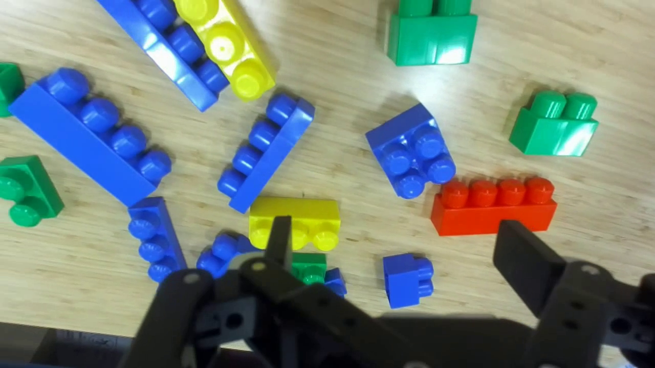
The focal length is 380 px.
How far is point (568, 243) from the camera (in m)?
0.503
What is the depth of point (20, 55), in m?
0.319
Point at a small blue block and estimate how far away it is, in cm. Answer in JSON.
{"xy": [276, 134], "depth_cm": 35.5}
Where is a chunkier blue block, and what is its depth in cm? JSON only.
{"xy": [169, 42], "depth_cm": 30.5}
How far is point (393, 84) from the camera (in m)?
0.357
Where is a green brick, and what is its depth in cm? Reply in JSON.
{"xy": [28, 189], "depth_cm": 36.0}
